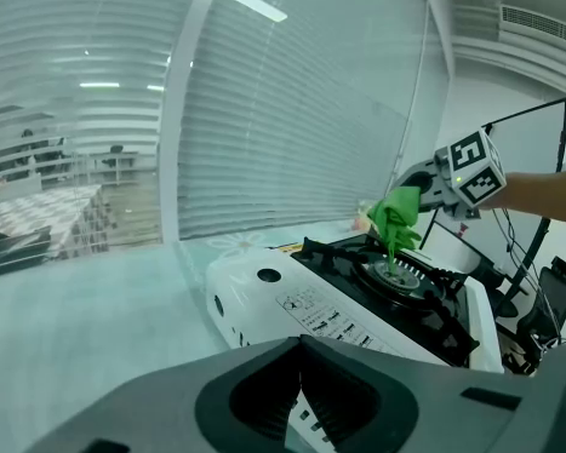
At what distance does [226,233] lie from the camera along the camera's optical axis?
1.469 feet

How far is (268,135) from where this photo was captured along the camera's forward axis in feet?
1.42

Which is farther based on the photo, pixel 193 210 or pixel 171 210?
pixel 193 210

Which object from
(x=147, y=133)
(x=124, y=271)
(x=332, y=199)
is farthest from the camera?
(x=332, y=199)

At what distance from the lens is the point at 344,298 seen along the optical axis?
0.15m

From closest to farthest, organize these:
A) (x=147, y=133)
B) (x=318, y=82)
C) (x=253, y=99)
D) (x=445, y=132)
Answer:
(x=147, y=133) < (x=253, y=99) < (x=318, y=82) < (x=445, y=132)

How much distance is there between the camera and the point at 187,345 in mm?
159

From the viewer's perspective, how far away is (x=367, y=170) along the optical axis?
780 millimetres

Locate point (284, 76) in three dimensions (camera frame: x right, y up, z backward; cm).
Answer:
(-0.1, 36.6, -38.8)

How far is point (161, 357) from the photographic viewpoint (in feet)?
0.46

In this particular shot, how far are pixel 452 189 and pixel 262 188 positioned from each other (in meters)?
0.41

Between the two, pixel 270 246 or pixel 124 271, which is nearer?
pixel 124 271

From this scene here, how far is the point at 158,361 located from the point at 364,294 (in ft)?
0.72

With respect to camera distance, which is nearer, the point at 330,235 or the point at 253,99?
the point at 253,99

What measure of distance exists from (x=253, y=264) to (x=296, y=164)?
41.0cm

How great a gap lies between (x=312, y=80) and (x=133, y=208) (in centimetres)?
52.4

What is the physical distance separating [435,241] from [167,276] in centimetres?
209.2

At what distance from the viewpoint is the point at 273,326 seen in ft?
0.38

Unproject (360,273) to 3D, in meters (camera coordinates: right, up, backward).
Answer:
(0.091, -0.054, -0.198)

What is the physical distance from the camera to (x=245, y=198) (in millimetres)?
461

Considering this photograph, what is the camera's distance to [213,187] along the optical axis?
1.309 feet

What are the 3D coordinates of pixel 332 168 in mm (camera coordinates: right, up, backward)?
(173, 206, -627)

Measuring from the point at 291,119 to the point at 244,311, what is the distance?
1.562 feet
